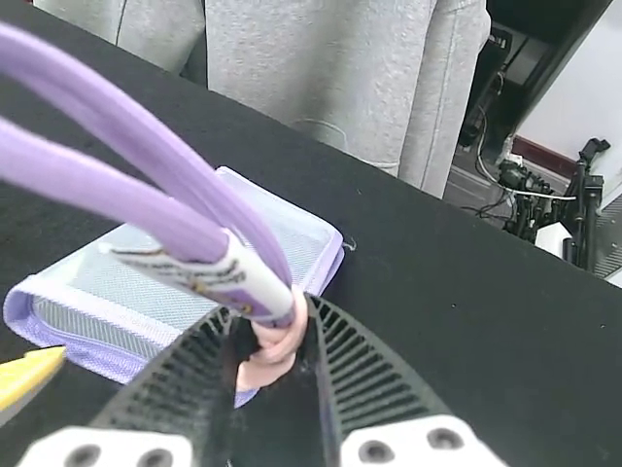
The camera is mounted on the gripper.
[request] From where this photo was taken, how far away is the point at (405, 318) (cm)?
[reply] 32.9cm
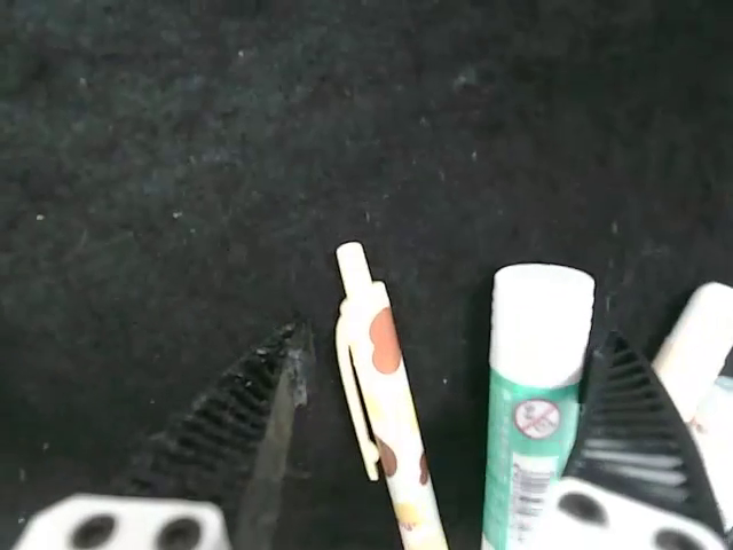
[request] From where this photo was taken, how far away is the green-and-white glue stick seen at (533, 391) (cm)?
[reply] 11.3cm
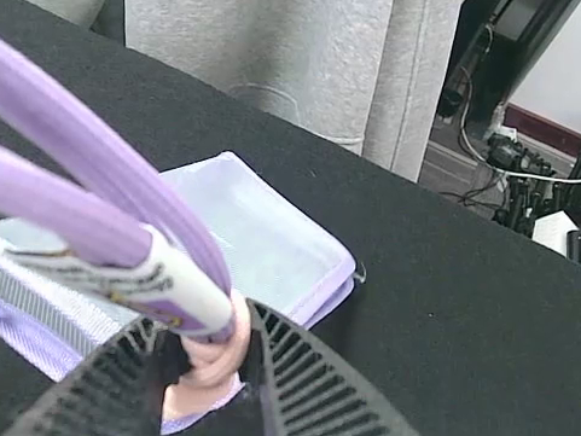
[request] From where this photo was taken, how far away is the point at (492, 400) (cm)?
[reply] 32.6cm
